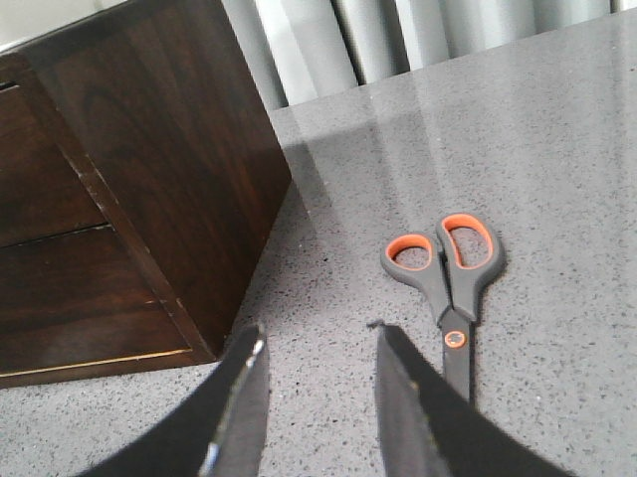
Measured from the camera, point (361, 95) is 665 mm away.
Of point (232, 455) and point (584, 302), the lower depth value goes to point (232, 455).
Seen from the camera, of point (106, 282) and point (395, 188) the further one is point (395, 188).
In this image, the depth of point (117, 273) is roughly 276 mm.
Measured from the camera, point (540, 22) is 636 mm away.
